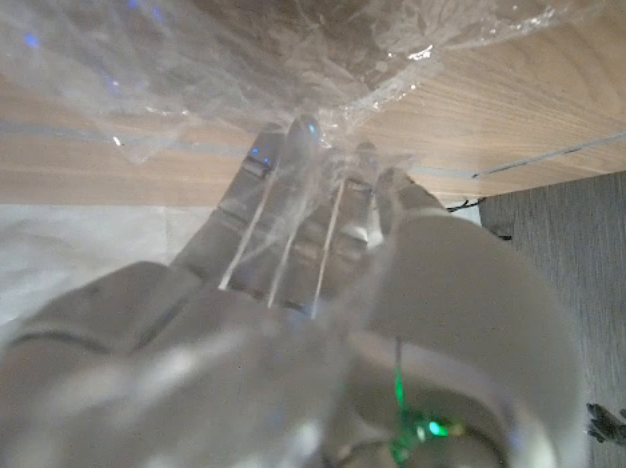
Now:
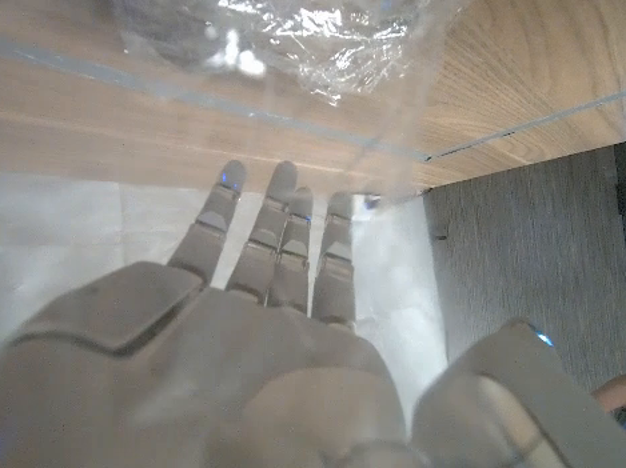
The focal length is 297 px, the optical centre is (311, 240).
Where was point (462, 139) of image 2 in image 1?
[513, 157]
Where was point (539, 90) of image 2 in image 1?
[607, 111]
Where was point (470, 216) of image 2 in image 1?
[541, 214]
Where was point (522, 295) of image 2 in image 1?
[606, 306]
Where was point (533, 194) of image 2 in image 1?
[624, 188]
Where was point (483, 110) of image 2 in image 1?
[534, 133]
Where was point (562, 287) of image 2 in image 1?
out of view
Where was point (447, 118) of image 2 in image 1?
[489, 143]
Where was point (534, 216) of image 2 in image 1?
[625, 215]
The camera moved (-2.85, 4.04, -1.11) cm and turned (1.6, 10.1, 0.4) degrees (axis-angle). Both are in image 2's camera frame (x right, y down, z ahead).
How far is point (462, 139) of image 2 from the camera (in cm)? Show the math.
Match in image 1: (513, 157)
Lens distortion: small, but non-square pixels can throw off triangulation
Depth ~ 35.9 cm
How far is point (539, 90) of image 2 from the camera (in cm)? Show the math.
Match in image 1: (607, 111)
Lens distortion: small, but non-square pixels can throw off triangulation
Depth ~ 25.5 cm
